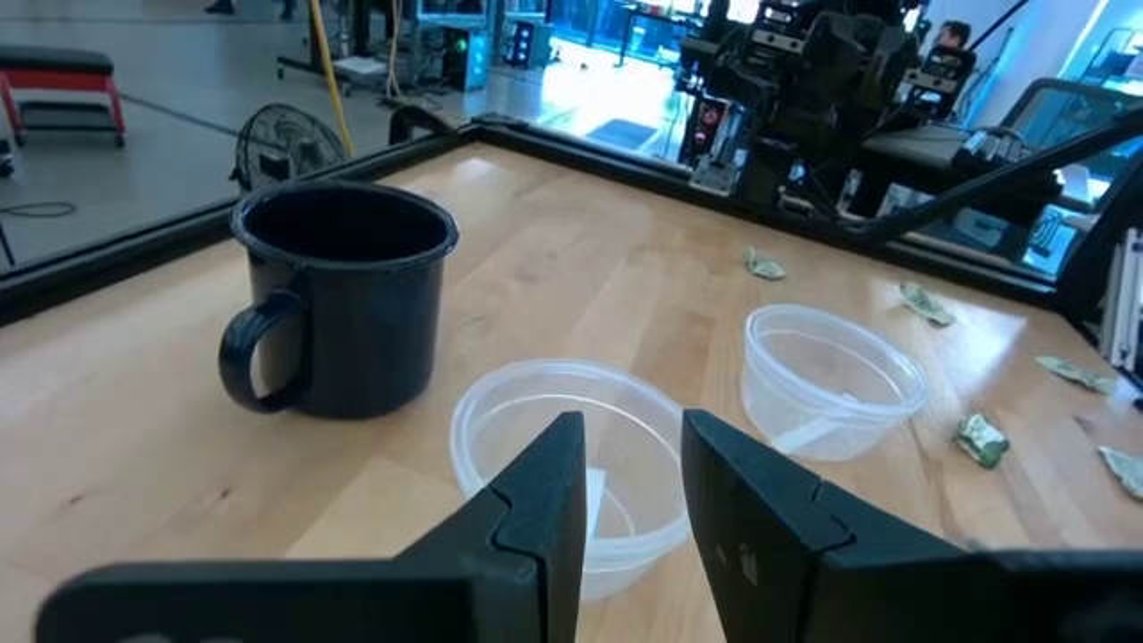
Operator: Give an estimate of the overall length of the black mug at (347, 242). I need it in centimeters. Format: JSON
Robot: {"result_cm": 12.7}
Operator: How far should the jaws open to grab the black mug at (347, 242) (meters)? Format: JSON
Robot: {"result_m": 0.083}
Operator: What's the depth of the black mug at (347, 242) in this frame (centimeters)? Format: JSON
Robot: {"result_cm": 32.5}
